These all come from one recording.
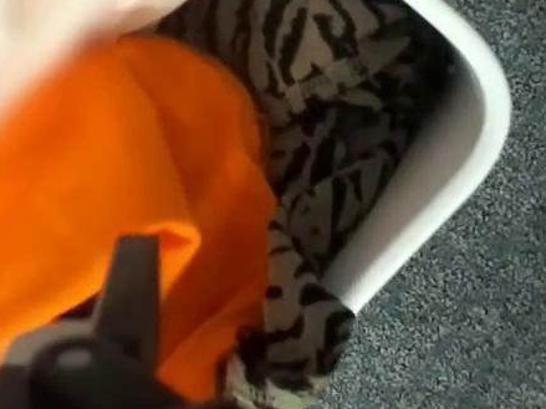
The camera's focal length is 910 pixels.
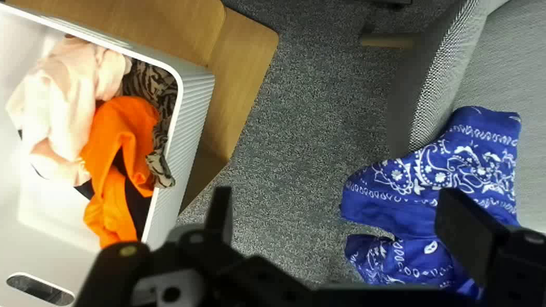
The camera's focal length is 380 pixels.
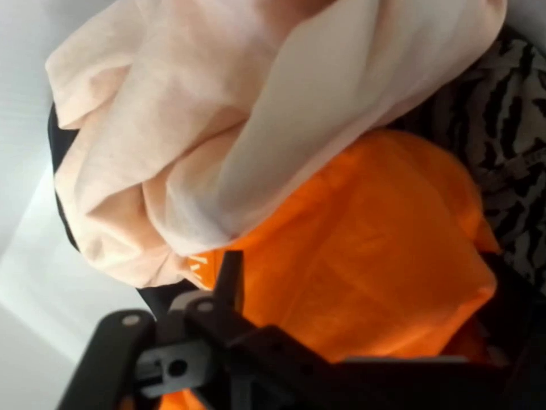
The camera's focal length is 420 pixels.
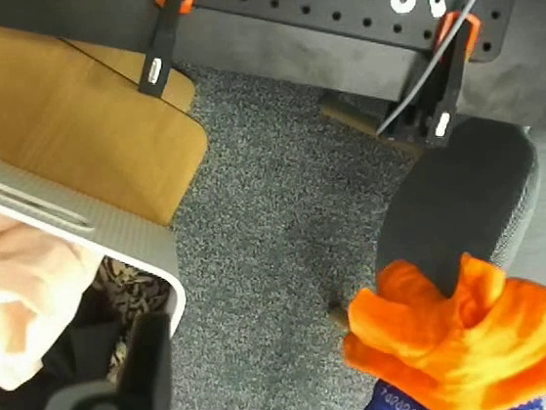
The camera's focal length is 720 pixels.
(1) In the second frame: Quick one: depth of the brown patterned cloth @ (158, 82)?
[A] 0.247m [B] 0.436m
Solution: B
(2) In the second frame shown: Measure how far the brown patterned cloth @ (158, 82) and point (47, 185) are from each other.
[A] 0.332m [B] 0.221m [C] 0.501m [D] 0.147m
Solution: A
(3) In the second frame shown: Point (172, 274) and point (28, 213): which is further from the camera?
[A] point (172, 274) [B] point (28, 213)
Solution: B
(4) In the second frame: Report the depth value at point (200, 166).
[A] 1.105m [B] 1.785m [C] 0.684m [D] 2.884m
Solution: A
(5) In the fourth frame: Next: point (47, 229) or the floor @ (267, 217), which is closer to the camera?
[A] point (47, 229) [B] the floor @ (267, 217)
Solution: A
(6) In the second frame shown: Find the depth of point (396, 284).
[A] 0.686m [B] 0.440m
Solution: B
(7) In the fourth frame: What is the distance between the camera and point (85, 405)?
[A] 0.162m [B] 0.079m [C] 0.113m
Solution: C
